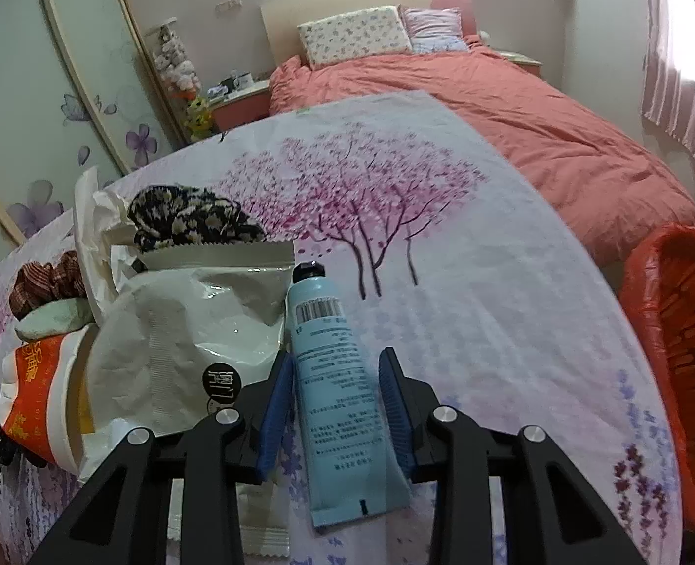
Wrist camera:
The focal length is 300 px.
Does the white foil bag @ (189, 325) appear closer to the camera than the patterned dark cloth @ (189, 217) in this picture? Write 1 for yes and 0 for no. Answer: 1
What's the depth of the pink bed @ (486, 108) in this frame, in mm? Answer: 904 mm, roughly.
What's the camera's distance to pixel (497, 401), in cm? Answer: About 11.5 cm.
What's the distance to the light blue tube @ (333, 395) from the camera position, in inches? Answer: 4.4 in or so.
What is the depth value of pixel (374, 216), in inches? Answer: Pixel (374, 216) sits about 7.8 in away.
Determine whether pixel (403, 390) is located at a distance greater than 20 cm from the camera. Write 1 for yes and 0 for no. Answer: 0
